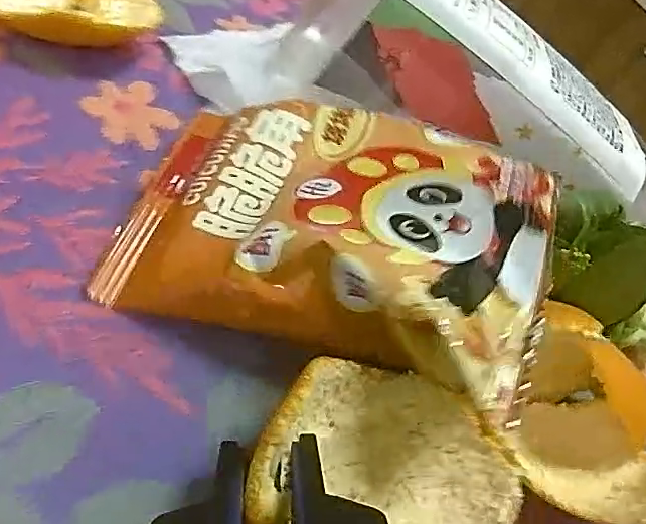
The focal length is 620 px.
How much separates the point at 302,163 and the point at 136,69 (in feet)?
0.271

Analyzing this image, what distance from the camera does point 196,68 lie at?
0.203 m

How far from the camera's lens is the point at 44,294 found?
5.37 inches

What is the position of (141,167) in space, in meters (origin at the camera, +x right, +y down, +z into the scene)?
(-0.053, -0.028, 0.175)

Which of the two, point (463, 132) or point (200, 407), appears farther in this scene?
point (463, 132)

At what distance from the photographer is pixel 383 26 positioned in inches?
6.79

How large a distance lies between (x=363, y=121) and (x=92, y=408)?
106mm

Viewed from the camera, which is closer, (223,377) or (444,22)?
(223,377)

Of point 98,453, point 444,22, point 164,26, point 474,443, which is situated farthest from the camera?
point 164,26

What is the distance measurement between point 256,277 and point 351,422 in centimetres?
4.0

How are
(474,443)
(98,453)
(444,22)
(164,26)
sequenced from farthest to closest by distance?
(164,26), (444,22), (474,443), (98,453)

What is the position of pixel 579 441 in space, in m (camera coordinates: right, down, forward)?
(0.074, 0.049, 0.160)

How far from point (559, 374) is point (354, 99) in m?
0.103

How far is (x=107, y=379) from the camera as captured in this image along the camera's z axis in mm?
131

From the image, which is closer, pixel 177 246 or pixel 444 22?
pixel 177 246

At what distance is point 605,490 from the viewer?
152 mm

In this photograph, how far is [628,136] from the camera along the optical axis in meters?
0.203

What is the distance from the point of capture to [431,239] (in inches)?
5.49

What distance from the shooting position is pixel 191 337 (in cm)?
14.8

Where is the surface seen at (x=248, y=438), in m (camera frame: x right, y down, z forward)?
(-0.017, 0.041, 0.139)

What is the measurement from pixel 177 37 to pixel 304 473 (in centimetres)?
17.3

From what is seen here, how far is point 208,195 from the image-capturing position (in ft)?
0.502

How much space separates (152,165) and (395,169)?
0.236 feet
